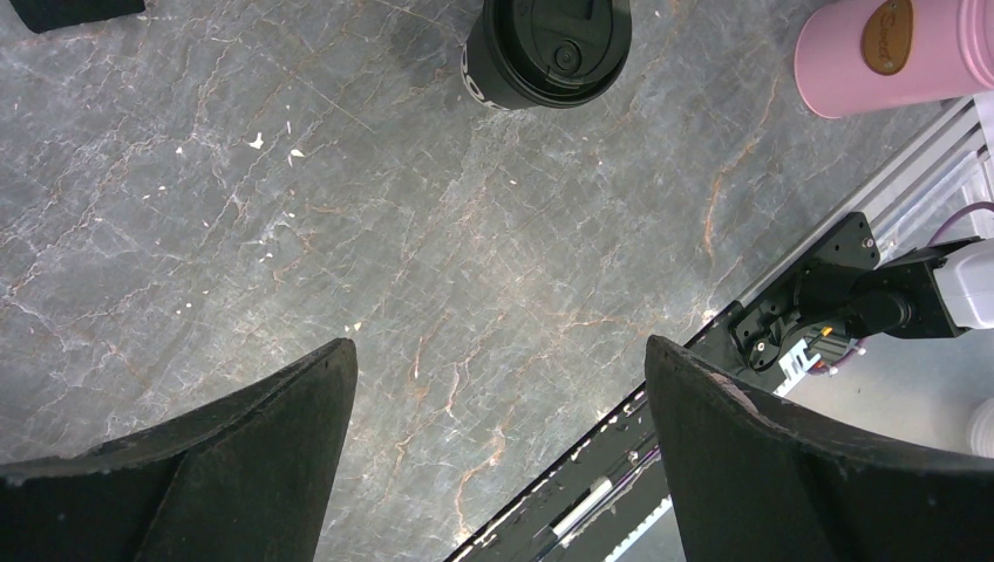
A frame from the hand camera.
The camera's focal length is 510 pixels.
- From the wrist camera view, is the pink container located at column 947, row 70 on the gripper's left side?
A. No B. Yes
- A
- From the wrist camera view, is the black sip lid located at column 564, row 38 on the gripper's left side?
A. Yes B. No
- B
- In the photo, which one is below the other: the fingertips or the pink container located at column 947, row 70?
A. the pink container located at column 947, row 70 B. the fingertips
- B
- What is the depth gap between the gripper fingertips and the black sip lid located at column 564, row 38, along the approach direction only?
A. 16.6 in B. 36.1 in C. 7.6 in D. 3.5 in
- C
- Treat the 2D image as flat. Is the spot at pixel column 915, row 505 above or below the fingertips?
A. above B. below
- B
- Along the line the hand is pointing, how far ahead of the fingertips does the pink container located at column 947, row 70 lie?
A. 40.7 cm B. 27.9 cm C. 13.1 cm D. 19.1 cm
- B
